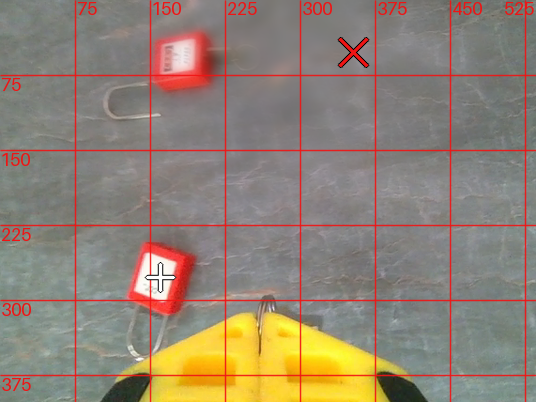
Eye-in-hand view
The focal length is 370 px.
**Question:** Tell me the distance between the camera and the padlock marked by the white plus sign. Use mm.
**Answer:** 272 millimeters

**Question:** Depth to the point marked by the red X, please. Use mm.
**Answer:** 274 millimeters

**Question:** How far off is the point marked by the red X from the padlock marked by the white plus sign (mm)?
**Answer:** 222 millimeters

